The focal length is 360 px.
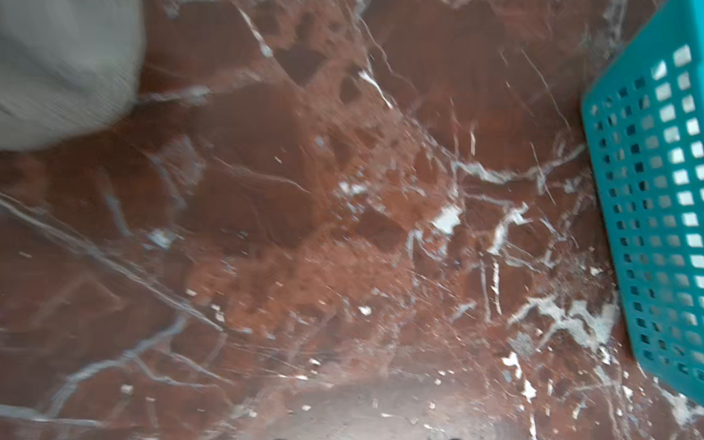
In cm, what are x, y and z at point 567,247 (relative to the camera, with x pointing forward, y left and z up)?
(24.9, -15.4, -1.9)

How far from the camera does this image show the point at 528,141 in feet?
0.832

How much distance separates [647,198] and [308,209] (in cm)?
20.6

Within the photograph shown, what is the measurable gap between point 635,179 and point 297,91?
215mm

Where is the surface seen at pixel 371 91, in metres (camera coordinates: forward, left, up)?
(0.238, -0.013, 0.076)

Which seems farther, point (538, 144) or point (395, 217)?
point (538, 144)

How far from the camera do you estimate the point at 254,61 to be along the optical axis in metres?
0.228

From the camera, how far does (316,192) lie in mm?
224

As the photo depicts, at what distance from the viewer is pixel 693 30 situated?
0.166m

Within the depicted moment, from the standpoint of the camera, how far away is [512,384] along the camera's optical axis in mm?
230

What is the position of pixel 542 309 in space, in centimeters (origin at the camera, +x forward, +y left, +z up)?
(24.1, -13.4, -5.9)

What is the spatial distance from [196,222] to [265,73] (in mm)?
93

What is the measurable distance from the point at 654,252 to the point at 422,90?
0.569ft

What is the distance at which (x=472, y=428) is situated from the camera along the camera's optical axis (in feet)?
0.729

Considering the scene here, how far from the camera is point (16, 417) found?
18.4cm

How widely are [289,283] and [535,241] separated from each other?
0.560 ft

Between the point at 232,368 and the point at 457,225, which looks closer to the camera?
the point at 232,368

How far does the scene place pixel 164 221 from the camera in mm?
208

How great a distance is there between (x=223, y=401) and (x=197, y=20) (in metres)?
0.207

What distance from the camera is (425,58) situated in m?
0.247

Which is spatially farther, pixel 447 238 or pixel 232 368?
pixel 447 238
